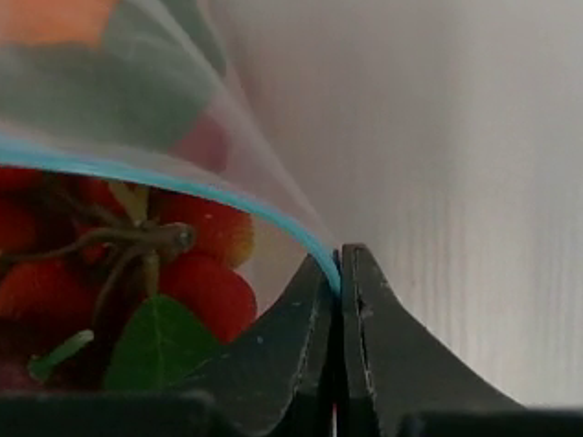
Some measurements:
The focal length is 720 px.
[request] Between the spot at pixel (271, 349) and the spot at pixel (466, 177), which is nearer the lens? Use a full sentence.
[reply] Between the spot at pixel (466, 177) and the spot at pixel (271, 349), the lens is nearest to the spot at pixel (271, 349).
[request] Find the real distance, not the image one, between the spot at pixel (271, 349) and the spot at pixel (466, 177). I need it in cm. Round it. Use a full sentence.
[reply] Between the spot at pixel (271, 349) and the spot at pixel (466, 177), the distance is 23 cm.
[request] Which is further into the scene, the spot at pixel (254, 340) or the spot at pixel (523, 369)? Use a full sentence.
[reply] As for the spot at pixel (254, 340) and the spot at pixel (523, 369), the farther away is the spot at pixel (523, 369).
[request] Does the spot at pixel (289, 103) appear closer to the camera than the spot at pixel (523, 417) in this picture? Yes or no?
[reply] No.
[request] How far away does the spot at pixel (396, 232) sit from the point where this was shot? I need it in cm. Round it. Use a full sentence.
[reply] The estimated depth of the spot at pixel (396, 232) from the camera is 31 cm.
